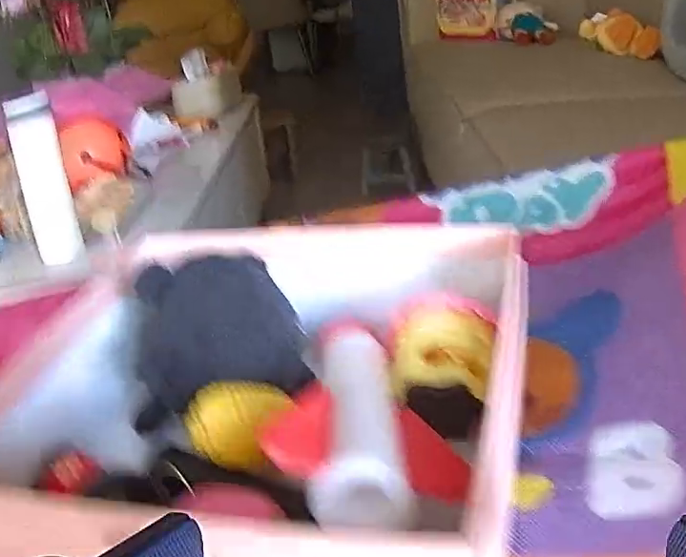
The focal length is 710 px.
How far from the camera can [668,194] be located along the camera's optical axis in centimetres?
35.9

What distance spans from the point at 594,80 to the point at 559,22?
0.932m

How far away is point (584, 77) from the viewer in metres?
1.420

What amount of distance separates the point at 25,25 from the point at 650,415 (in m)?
1.841

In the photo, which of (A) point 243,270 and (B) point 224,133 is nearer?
(A) point 243,270

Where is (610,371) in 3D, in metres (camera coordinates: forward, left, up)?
(0.298, -0.118, -0.040)

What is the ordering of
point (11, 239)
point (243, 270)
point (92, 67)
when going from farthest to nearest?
1. point (92, 67)
2. point (11, 239)
3. point (243, 270)

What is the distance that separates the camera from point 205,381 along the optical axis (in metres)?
0.277

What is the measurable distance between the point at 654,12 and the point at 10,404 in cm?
188.0

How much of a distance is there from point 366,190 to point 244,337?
5.935 feet

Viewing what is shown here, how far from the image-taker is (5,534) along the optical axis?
19.7 centimetres

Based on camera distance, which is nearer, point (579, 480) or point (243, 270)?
point (579, 480)

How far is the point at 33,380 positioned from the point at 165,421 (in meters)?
0.060

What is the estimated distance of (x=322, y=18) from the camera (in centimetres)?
405.9

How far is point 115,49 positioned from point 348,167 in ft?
3.192

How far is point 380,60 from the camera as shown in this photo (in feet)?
8.376

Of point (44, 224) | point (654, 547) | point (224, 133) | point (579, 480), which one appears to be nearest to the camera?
point (654, 547)

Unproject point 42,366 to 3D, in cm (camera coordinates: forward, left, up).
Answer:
(28.6, 13.0, -3.5)

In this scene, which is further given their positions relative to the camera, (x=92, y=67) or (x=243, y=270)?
(x=92, y=67)

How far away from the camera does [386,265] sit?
32.2cm

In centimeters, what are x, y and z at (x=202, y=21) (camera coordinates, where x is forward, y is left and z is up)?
(258.8, 55.4, 99.1)

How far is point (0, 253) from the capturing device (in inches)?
39.19

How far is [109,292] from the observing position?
0.332 metres
